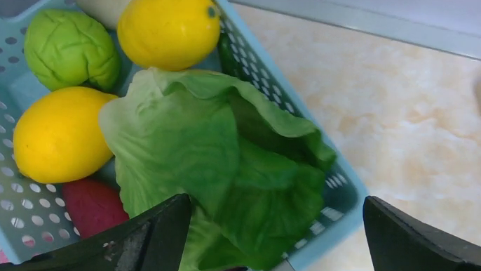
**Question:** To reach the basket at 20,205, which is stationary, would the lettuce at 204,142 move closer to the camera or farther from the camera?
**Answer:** Farther.

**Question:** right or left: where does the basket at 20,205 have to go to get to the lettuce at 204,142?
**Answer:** Right.

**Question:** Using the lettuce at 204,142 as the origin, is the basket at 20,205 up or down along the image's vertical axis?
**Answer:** Down.

